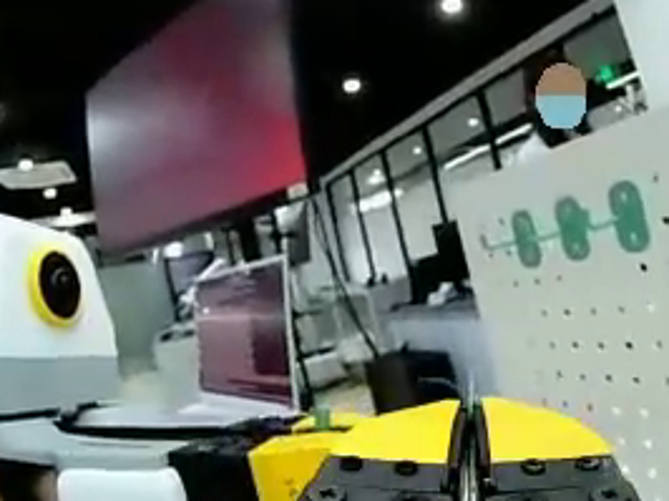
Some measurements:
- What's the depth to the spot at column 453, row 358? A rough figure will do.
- ~2.6m
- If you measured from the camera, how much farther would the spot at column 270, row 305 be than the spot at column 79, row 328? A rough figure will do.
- ~0.6m
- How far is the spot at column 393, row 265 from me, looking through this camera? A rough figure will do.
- ~5.8m
